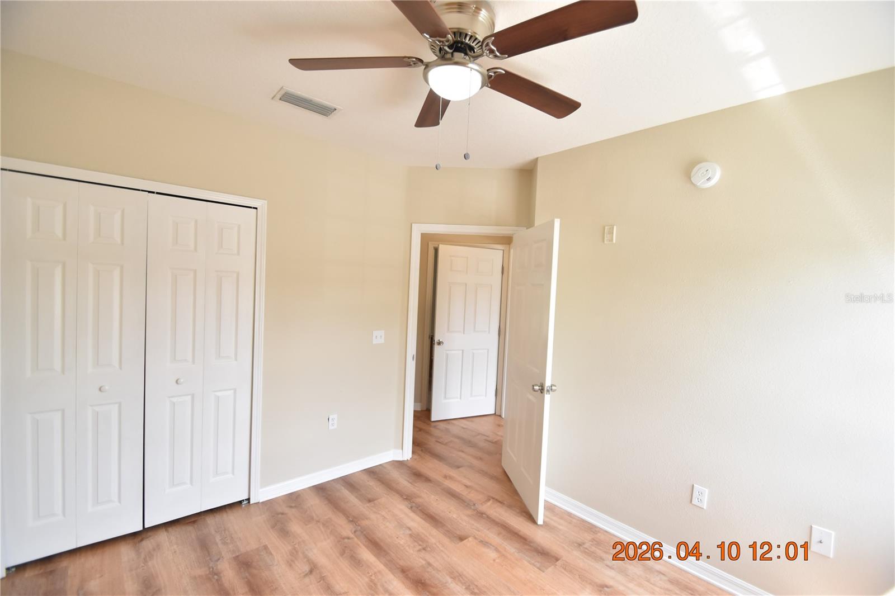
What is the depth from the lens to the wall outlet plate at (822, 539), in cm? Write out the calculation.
Opposite edges: (822, 527), (822, 555)
Actual span across the line of sight ≈ 13.5 cm
Span in the image = 555 − 527 = 28 px
Focal length ≈ 370 px
Depth = focal length × actual span ÷ span in the image = 370 × 13.5 ÷ 28 = 178.4 cm
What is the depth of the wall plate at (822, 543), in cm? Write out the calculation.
Opposite edges: (822, 527), (822, 555)
Actual span across the line of sight ≈ 13.5 cm
Span in the image = 555 − 527 = 28 px
Depth = focal length × actual span ÷ span in the image = 370 × 13.5 ÷ 28 = 178.4 cm
